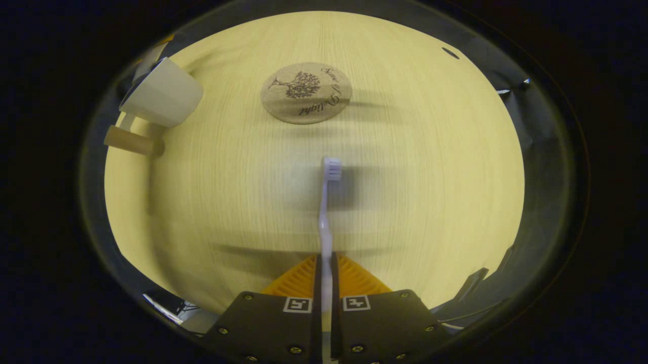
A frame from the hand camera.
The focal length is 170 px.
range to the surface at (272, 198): 15cm
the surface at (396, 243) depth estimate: 15cm
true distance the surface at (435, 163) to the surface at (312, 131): 14cm
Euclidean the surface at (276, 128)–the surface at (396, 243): 18cm
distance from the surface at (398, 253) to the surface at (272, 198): 15cm
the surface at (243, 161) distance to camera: 14cm
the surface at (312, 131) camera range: 15cm
